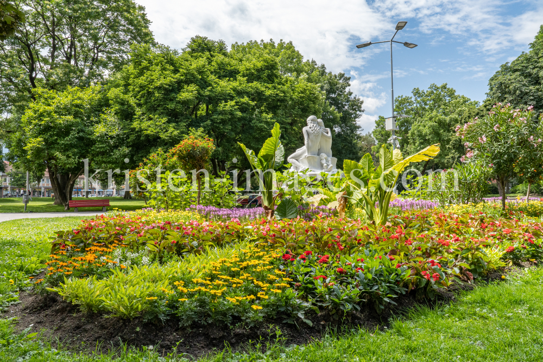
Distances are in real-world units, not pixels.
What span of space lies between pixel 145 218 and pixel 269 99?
15.8m

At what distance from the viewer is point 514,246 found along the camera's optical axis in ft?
15.6

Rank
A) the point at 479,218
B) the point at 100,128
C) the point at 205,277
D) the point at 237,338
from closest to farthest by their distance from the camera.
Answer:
the point at 237,338, the point at 205,277, the point at 479,218, the point at 100,128

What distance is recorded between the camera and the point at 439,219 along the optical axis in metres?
6.03

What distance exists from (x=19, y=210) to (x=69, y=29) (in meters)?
12.1

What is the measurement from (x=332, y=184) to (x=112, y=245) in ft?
23.5

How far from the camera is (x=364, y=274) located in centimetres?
336

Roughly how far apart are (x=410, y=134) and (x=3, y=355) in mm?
35129

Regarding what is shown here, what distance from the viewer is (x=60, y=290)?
329 cm

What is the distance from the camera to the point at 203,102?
67.7 ft

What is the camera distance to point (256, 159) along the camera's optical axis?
320 inches

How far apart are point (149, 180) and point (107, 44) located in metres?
16.0

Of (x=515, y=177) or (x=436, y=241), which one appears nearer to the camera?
(x=436, y=241)

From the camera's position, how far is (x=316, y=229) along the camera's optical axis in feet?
15.7

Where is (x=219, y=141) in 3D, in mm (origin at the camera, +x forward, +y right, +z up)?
(21547, -3494, 2643)

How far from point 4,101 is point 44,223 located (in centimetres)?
1631

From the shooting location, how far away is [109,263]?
3.91 metres

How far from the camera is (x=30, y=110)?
17734 mm

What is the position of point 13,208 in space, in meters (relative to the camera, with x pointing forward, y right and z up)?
(19.77, -15.76, -1.69)

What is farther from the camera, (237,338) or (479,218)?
(479,218)

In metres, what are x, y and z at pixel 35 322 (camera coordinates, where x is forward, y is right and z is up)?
(3.12, -2.28, -1.36)

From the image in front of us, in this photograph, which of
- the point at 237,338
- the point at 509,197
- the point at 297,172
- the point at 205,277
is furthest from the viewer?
the point at 509,197

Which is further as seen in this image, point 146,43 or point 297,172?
point 146,43
